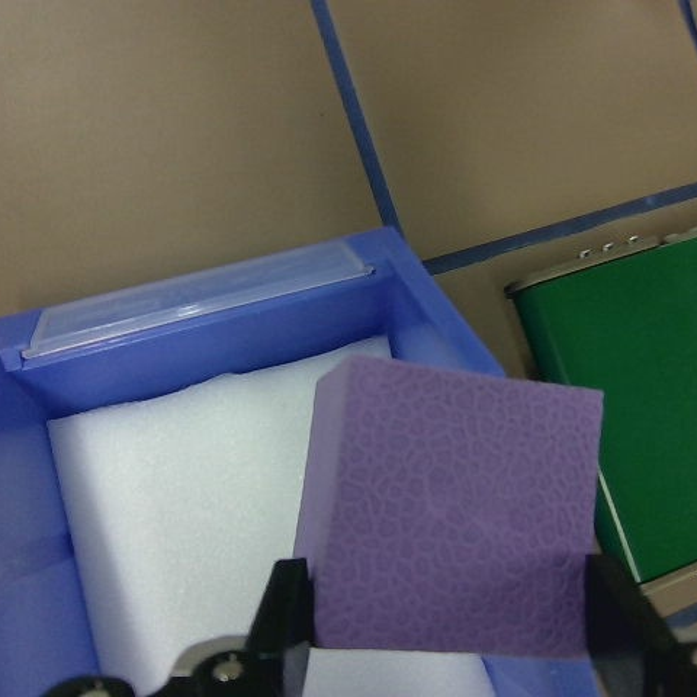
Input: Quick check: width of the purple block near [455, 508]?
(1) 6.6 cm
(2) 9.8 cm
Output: (1) 6.6 cm
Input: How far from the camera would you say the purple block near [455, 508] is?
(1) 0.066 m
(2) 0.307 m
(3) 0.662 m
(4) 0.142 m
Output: (4) 0.142 m
